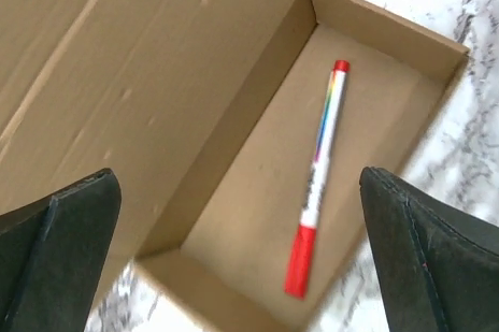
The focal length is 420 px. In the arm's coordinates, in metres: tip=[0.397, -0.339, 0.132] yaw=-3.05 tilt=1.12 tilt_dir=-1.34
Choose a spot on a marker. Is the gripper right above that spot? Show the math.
Marker: pixel (302, 249)
Where the gripper would land: (296, 197)
Error right in the image ≈ 0.005 m
Error up in the image ≈ -0.031 m
Image right, in the arm's axes = (cos(yaw), sin(yaw)) = (cos(-3.05), sin(-3.05)) = (-0.996, -0.091)
Image up, in the arm's axes = (-sin(yaw), cos(yaw)) = (0.091, -0.996)
Move = error right · image right + error up · image up = 0.005 · (-0.996, -0.091) + (-0.031) · (0.091, -0.996) = (-0.008, 0.030) m
Target = tip + move = (0.397, -0.339) + (-0.008, 0.030) = (0.389, -0.309) m
Length of the move = √((-0.008)² + 0.030²) = 0.031 m
Lined up (within 0.02 m)? 0.031 ≥ 0.02, so no
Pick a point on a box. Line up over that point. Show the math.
Box: pixel (123, 17)
Where the gripper would land: (296, 197)
Error right in the image ≈ -0.045 m
Error up in the image ≈ 0.062 m
Image right, in the arm's axes = (cos(yaw), sin(yaw)) = (cos(-3.05), sin(-3.05)) = (-0.996, -0.091)
Image up, in the arm's axes = (-sin(yaw), cos(yaw)) = (0.091, -0.996)
Move = error right · image right + error up · image up = -0.045 · (-0.996, -0.091) + 0.062 · (0.091, -0.996) = (0.050, -0.058) m
Target = tip + move = (0.397, -0.339) + (0.050, -0.058) = (0.447, -0.397) m
Length of the move = √(0.050² + (-0.058)²) = 0.077 m
Lined up before the move (within 0.02 m)? 0.077 ≥ 0.02, so no
